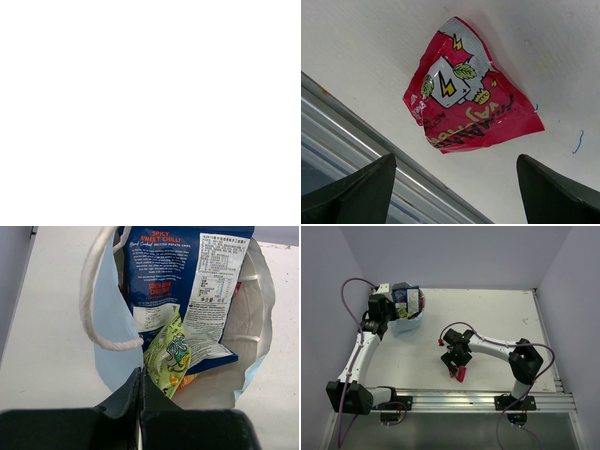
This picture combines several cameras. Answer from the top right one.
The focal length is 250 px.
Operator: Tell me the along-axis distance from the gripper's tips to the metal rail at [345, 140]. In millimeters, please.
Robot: About 62mm, forward only.
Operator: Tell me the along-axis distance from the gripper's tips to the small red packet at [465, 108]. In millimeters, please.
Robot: About 27mm, forward only.
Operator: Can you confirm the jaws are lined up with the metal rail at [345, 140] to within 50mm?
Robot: no
